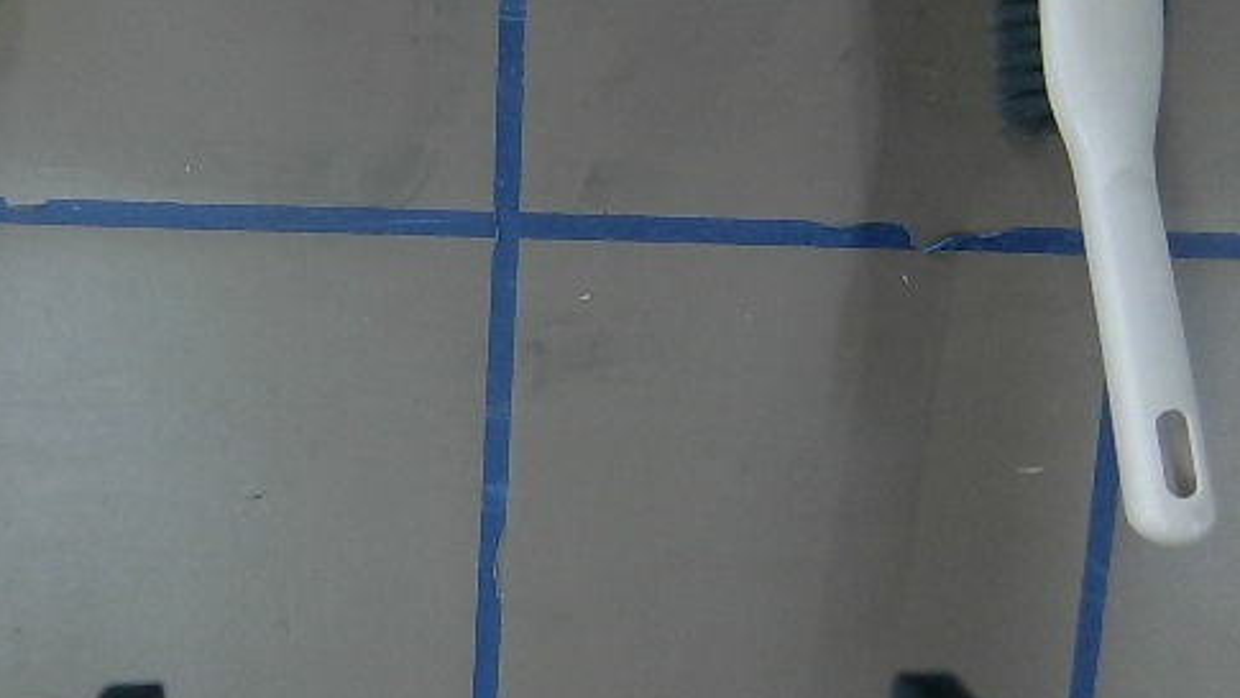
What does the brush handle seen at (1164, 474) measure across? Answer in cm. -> My estimate is 2.6cm.
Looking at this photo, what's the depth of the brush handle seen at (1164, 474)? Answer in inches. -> I'd say 14.6in.
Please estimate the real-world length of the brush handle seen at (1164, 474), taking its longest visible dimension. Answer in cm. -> It's about 12.0cm long.
